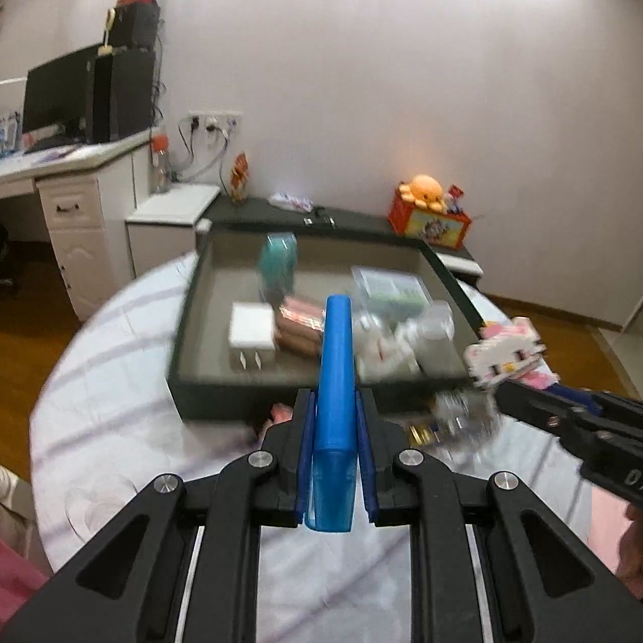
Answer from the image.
Q1. Someone directly behind the camera, looking where it looks, wants to face the orange plush. Should they turn left or right?
A1. right

Q2. In image coordinates where y increases downward, which object has the bigger y value: the orange plush or the white charger?
A2. the white charger

Q3. If the white charger got shoved toward the orange plush, would it move to the right from the camera's view?
A3. yes

Q4. First claim: the white charger is closer to the camera than the orange plush. Second claim: the orange plush is closer to the camera than the white charger. Which should be accepted, the first claim or the second claim?
A4. the first claim

